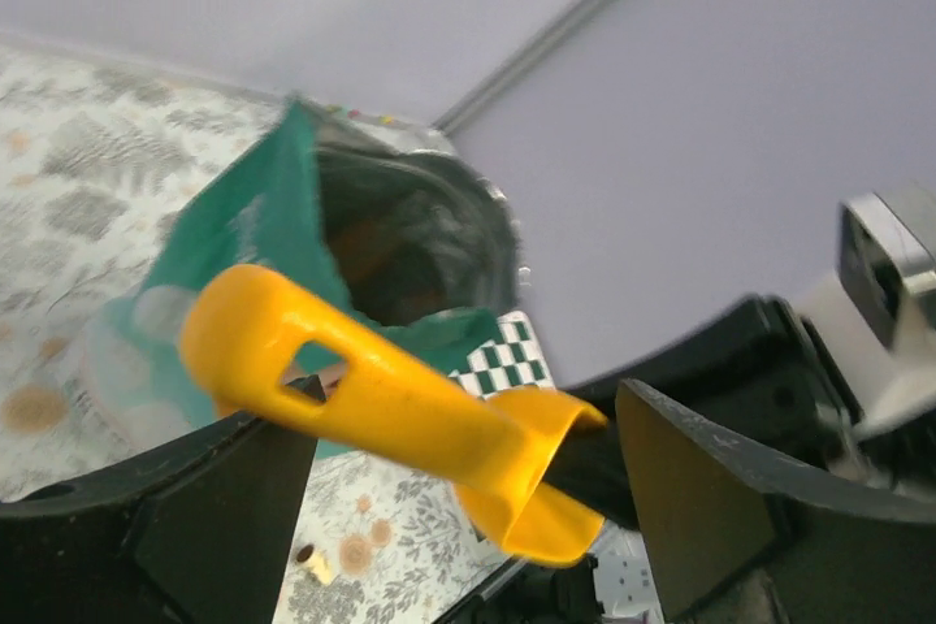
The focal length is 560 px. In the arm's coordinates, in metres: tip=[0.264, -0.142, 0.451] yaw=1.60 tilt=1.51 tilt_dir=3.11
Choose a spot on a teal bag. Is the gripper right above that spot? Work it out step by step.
Teal bag: at (259, 220)
Going straight down, the gripper lands at: (47, 591)
Gap right in the image ≈ -0.031 m (measured in the arm's xy plane; from this camera angle, the point appears right of the landing spot)
Gap up in the image ≈ 0.122 m
Image right, in the arm's axes = (cos(yaw), sin(yaw)) = (cos(1.60), sin(1.60)) = (-0.029, 1.000)
Image up, in the arm's axes = (-sin(yaw), cos(yaw)) = (-1.000, -0.029)
Move = gap right * image right + gap up * image up = -0.031 * (-0.029, 1.000) + 0.122 * (-1.000, -0.029) = (-0.121, -0.035) m
Goal = tip + move = (0.264, -0.142) + (-0.121, -0.035) = (0.143, -0.177) m
Length of the move = sqrt((-0.121)^2 + (-0.035)^2) = 0.126 m
Lined up (within 0.02 m)? 0.126 >= 0.02, so no
